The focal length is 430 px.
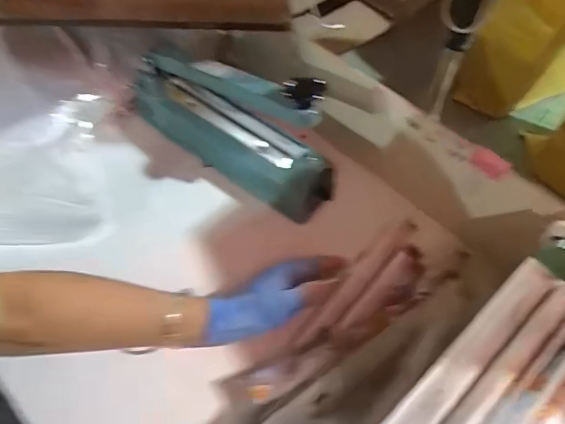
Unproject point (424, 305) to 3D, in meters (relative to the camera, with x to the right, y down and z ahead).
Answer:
(0.158, 0.104, 0.462)

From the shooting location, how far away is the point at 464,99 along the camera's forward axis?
4.643 feet

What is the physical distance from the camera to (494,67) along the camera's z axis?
128.7cm

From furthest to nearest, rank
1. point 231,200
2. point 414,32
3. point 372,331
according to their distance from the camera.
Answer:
point 414,32 → point 231,200 → point 372,331

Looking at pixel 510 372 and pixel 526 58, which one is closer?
pixel 510 372

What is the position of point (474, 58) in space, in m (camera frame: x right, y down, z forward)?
(0.598, -0.479, 1.279)

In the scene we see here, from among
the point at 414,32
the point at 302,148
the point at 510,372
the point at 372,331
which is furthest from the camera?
the point at 414,32

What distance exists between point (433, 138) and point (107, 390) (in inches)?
18.48

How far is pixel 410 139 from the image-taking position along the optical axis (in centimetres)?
53.7

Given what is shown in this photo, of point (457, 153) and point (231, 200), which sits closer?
point (457, 153)

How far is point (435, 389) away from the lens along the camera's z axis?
0.316 meters

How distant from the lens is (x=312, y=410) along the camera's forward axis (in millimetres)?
420

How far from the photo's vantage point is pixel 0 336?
39.4 cm

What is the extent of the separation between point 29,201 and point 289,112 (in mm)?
358

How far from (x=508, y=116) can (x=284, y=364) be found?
1307 millimetres

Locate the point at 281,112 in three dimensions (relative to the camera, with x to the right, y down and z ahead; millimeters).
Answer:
(0, -110, 470)

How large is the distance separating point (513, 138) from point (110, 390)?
4.303 ft

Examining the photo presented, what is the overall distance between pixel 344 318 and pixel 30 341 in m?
0.305

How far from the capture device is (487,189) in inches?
19.29

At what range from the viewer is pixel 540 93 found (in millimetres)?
1298

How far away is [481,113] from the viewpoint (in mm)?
1431

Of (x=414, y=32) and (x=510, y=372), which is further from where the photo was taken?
(x=414, y=32)

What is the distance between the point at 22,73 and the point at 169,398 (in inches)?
19.62
